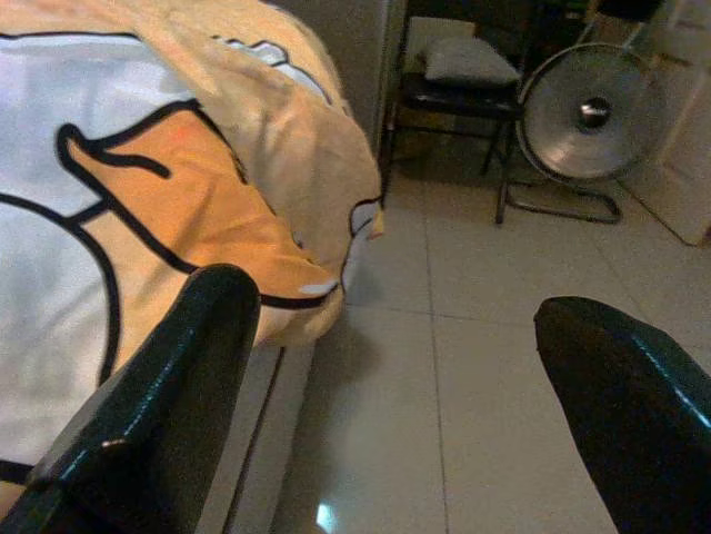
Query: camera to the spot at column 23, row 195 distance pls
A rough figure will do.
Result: 187 mm
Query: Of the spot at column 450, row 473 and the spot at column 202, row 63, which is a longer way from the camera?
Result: the spot at column 450, row 473
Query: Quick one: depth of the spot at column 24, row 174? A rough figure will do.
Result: 189 mm
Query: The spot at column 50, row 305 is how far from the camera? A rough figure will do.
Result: 175 mm
